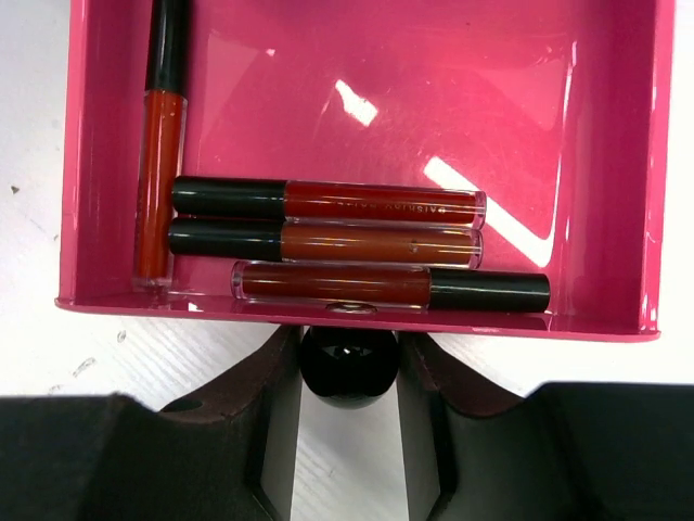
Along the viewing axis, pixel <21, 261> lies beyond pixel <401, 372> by 9.0 centimeters.
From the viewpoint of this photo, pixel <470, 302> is 14.7 centimeters away.
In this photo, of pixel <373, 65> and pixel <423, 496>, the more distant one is pixel <373, 65>.
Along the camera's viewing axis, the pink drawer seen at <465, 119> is 17.4 centimeters out.
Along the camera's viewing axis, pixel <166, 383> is 19.9 centimeters out.
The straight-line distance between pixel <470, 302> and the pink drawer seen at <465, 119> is 7.7 centimeters.
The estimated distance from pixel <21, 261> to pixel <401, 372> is 20.3 centimeters.
